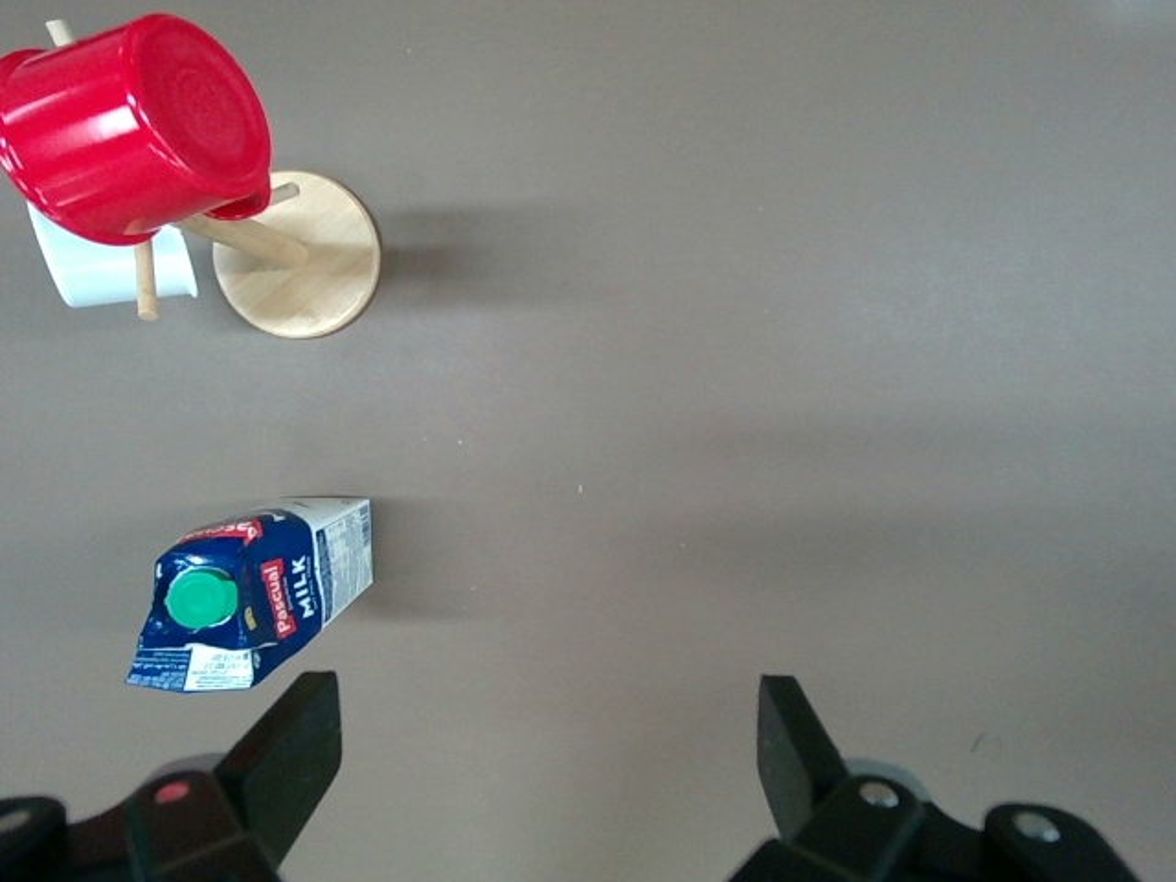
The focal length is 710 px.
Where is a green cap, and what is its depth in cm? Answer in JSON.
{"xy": [203, 596], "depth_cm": 38.0}
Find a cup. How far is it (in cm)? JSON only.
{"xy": [92, 274], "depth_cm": 39.6}
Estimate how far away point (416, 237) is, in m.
0.55
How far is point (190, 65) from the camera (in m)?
0.27
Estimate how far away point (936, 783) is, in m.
0.61
